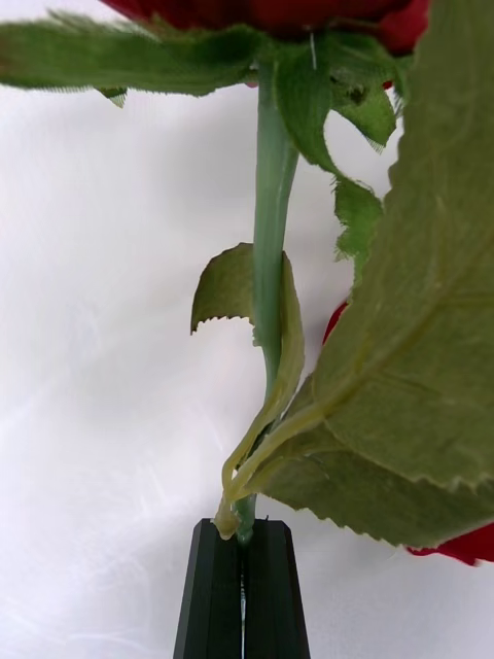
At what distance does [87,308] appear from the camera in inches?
4.87

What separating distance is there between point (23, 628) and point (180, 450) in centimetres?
8.0

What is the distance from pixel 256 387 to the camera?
0.14m

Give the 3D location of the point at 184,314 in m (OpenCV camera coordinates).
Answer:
(-0.019, -0.005, 0.129)

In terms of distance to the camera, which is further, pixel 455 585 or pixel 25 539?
pixel 455 585

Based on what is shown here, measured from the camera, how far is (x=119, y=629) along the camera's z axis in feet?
0.46

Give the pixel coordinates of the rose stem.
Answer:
(270, 207)

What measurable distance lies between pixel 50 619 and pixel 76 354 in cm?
9.2

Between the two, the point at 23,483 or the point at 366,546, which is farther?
the point at 366,546

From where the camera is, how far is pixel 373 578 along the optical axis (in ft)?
0.50

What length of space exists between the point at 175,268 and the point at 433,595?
0.528 ft

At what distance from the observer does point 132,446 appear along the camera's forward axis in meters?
0.13

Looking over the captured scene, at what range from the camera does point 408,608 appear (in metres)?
0.16

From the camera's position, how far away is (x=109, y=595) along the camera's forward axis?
0.14 meters

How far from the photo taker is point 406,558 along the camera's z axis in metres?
0.15

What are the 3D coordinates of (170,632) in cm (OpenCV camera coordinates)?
(-2.7, 10.8, 14.2)

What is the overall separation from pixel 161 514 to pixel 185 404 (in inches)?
1.55
